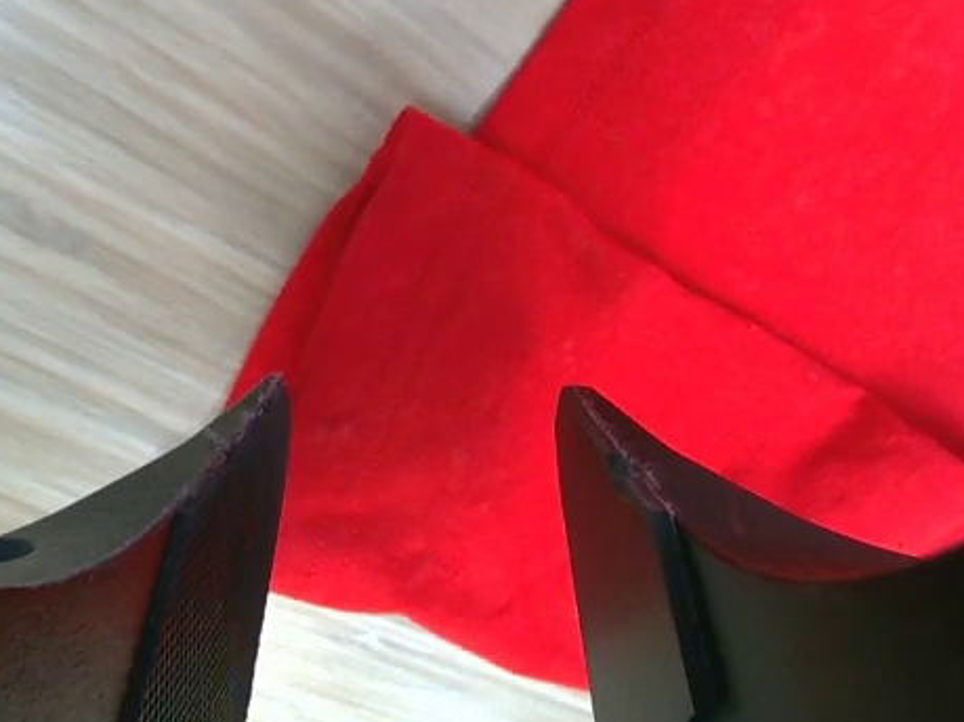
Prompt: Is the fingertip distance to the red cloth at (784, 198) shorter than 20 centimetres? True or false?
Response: True.

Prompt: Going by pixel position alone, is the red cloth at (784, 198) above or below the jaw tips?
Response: Above.

